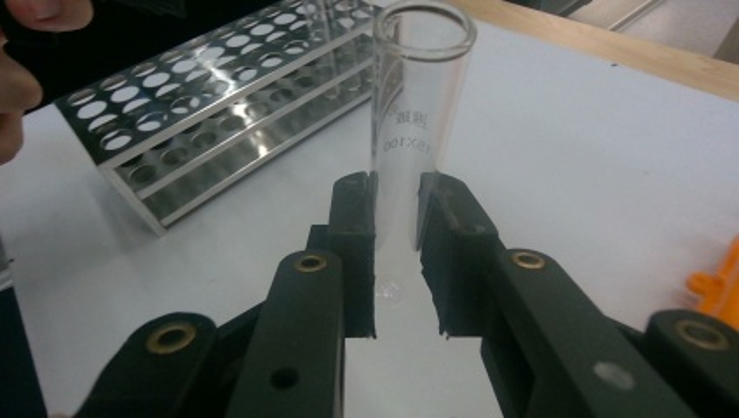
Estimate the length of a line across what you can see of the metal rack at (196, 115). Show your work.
Actual span ≈ 11.6 cm
Edge pixels: (201, 36), (278, 154)
Span in the image = √((278 − 201)² + (154 − 36)²) = 141 px
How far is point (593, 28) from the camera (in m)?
0.44
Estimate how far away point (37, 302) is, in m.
0.25
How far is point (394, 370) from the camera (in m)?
0.20
